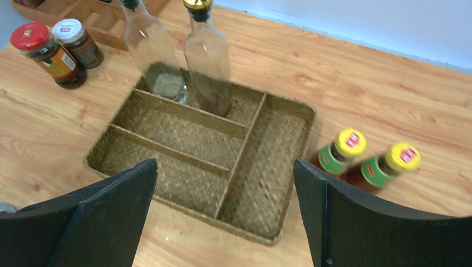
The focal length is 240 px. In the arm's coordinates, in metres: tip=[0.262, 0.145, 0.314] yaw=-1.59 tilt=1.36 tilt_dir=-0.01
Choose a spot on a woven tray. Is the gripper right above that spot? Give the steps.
Woven tray: pixel (226, 157)
Spot straight below the gripper: (234, 225)
Offset right in the image ~ -0.015 m
Offset up in the image ~ 0.125 m
Image right, in the arm's axes = (cos(yaw), sin(yaw)) = (cos(-1.59), sin(-1.59)) = (-0.019, -1.000)
Image up, in the arm's axes = (-sin(yaw), cos(yaw)) = (1.000, -0.019)
Move = offset right * image right + offset up * image up = -0.015 * (-0.019, -1.000) + 0.125 * (1.000, -0.019) = (0.125, 0.013) m
Goal = tip + move = (0.262, 0.145) + (0.125, 0.013) = (0.387, 0.158) m
Length of the move = sqrt(0.125**2 + 0.013**2) = 0.126 m
Lined up (within 0.02 m)? 0.126 >= 0.02, so no
